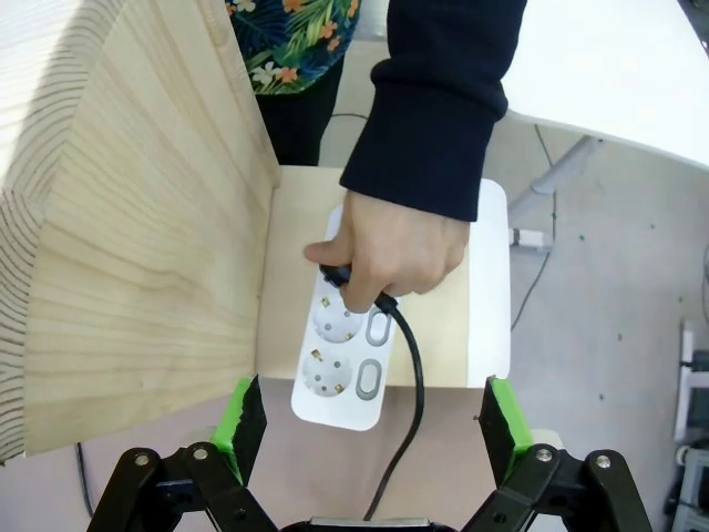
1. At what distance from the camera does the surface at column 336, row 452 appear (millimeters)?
374mm
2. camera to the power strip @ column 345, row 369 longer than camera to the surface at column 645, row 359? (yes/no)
no
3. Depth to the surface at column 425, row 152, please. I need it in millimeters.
213mm
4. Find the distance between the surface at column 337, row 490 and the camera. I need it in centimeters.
36.6cm
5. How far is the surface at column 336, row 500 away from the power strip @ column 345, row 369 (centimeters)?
17.2cm
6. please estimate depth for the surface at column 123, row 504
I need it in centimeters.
7.0cm
